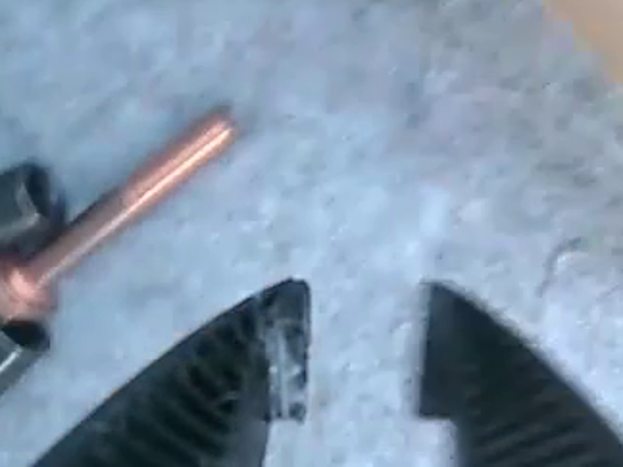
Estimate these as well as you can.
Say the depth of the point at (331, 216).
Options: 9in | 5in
9in
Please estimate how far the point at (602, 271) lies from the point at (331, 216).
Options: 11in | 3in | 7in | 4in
3in
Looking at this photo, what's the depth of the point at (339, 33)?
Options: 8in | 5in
8in
